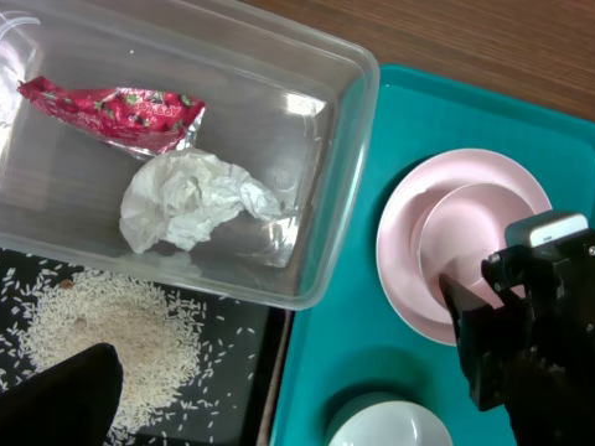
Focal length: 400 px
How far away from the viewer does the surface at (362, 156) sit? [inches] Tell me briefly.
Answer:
The distance from the camera to the surface at (362, 156) is 10.8 in.
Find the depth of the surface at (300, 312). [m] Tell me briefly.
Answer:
The distance between the lens and the surface at (300, 312) is 0.367 m.
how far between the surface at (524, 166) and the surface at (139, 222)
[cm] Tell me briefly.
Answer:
The surface at (524, 166) and the surface at (139, 222) are 36.7 cm apart.
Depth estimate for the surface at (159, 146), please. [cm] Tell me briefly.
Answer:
The surface at (159, 146) appears at a camera distance of 32.7 cm.
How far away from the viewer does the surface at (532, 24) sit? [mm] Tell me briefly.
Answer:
The camera sees the surface at (532, 24) at a depth of 399 mm.
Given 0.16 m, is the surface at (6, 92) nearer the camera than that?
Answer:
no
